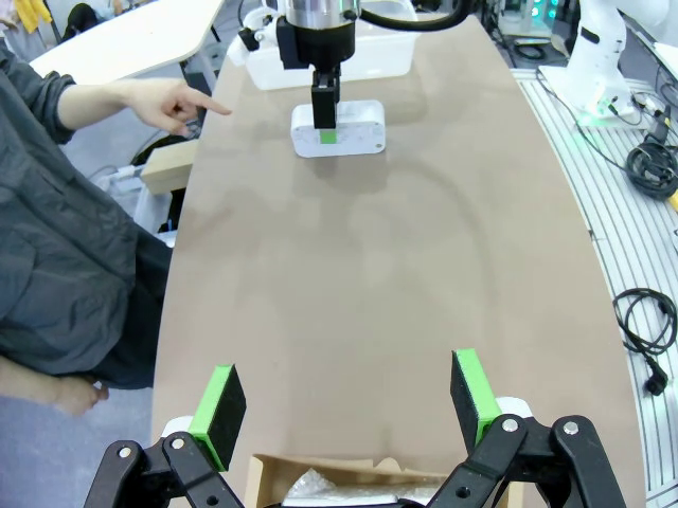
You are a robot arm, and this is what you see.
The spot at (182, 262) is how far from the camera?
(A) 20 inches
(B) 4 inches
(C) 9 inches
(D) 2 inches
A
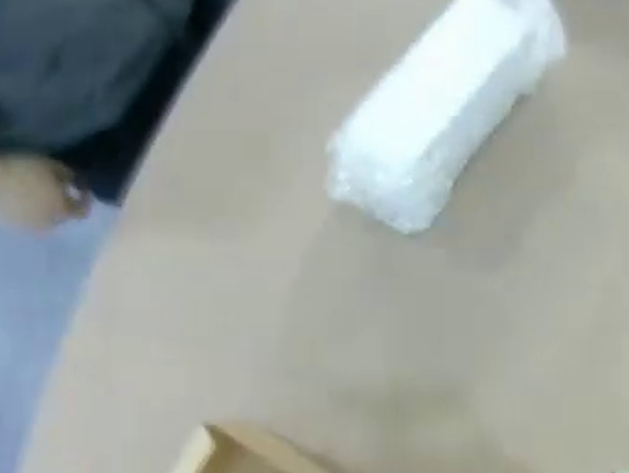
The spot at (133, 409) is how far from the camera?
(A) 18 inches
(B) 9 inches
A
